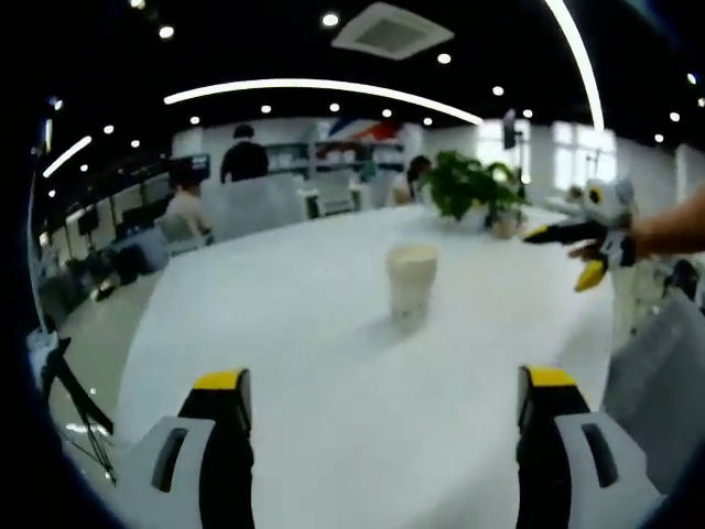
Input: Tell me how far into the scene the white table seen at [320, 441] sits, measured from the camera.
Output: 17.7 cm.
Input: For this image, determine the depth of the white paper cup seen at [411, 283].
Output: 30.4 cm.
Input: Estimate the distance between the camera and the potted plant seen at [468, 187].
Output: 71.2 cm.
